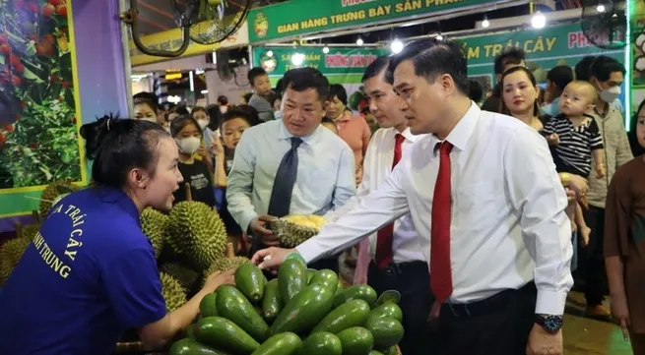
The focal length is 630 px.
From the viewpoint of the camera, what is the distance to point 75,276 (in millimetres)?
1678

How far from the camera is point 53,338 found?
1.71 m

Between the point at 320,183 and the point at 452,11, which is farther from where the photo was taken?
the point at 452,11

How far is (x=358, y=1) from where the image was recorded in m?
7.32

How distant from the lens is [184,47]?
287cm

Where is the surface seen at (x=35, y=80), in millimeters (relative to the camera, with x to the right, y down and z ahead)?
(-1295, -441, 2826)

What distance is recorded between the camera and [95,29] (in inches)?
113

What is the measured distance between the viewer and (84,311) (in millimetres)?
1722

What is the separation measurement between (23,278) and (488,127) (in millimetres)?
1503

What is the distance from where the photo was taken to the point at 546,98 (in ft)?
19.3

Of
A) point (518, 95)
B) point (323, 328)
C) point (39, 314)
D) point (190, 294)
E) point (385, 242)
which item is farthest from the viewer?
point (518, 95)

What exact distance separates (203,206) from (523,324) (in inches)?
46.9

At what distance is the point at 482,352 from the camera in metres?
2.13

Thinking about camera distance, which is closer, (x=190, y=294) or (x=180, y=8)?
(x=190, y=294)

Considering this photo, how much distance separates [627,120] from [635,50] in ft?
2.29

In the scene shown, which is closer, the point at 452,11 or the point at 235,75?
the point at 452,11

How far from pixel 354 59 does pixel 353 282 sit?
7463mm

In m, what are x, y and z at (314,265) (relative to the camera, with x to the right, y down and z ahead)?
(-0.03, 0.39, 2.77)

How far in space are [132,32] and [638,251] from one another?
240 cm

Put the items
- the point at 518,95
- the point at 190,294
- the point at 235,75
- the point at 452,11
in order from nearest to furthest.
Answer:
the point at 190,294, the point at 518,95, the point at 452,11, the point at 235,75

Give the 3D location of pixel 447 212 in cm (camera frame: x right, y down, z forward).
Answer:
(42, 12, 209)

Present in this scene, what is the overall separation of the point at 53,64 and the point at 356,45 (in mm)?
8102

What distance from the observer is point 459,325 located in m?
2.16
